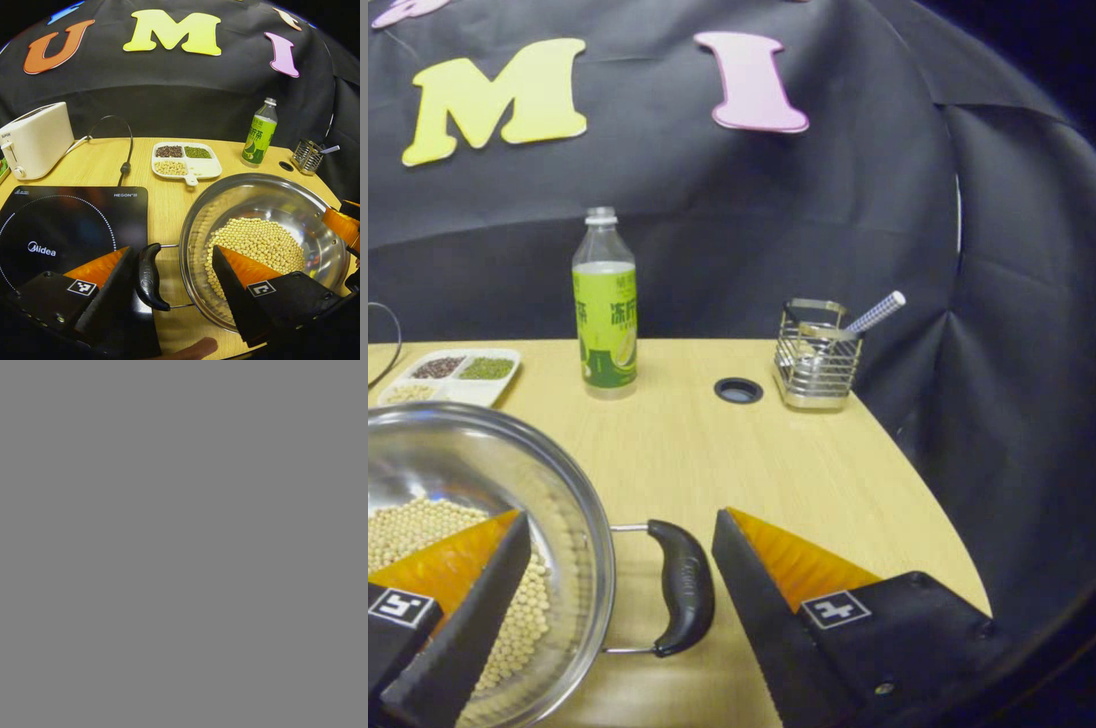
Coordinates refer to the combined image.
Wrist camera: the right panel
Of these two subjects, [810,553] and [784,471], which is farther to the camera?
[784,471]

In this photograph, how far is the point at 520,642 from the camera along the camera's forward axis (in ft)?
0.38

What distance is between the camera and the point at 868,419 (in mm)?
397

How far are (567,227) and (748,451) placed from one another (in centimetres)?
49.7

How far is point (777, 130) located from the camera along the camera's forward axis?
1.761ft

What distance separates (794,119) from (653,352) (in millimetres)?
539

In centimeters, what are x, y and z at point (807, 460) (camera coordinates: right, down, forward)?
(7.2, 9.6, 32.4)

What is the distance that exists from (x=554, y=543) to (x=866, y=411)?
14.01 inches

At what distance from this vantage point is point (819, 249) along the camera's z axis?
2.149ft

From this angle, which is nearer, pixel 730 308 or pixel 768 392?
pixel 768 392

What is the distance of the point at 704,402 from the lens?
394mm

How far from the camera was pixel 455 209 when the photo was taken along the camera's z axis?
466 mm

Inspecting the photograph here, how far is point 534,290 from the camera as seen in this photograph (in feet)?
1.86

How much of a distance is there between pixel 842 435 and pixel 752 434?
0.313 ft

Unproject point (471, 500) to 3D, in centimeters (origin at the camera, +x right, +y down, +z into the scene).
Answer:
(-17.7, 11.2, 19.6)

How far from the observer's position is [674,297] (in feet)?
2.10

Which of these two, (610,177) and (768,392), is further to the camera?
(610,177)
